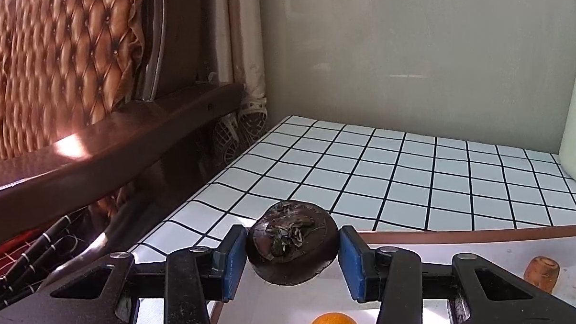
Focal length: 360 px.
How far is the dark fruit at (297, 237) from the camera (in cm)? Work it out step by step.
Actual size ~ 3.7 cm
Edges: (255, 270), (329, 214)
Apparent size = sqrt((329 - 255)**2 + (270 - 214)**2) = 93 px
Distance = focal length * actual size / apparent size = 360 * 3.7 / 93 = 14.3 cm
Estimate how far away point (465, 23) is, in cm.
45.0
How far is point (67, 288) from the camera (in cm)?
7.2
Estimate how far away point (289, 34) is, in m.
0.57
